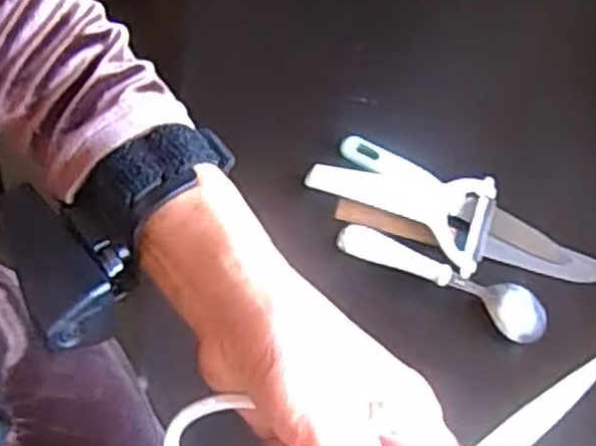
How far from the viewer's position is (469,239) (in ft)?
1.83

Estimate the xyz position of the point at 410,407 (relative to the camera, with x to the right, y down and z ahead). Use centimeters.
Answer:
(4.4, 7.2, 31.1)

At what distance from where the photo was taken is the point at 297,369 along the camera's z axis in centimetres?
28.6

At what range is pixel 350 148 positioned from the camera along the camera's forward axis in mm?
592

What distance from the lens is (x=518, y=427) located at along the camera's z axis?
31.4cm

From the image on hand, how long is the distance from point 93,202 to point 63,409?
0.361 ft

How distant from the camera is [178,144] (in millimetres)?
323

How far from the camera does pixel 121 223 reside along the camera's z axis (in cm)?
32.5

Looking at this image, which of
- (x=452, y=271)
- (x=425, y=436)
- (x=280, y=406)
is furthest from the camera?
(x=452, y=271)

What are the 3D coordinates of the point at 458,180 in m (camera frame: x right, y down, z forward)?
(0.116, -0.031, 0.569)

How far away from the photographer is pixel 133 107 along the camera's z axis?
332 millimetres

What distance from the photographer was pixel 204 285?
308 millimetres

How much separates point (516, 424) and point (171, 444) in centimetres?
13.5

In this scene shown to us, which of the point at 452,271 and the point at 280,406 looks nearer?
the point at 280,406

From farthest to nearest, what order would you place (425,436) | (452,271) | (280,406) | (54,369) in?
(452,271) → (54,369) → (425,436) → (280,406)

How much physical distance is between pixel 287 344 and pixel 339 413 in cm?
3.2

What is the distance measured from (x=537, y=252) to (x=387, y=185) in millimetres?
118

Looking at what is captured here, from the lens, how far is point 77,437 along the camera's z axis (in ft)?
1.23

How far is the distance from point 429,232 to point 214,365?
284 mm

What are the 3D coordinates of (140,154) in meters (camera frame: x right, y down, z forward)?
(-0.063, -0.027, 0.318)

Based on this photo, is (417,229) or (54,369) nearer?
(54,369)

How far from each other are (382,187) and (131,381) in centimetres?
22.7

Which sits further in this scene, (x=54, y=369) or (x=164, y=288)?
(x=54, y=369)
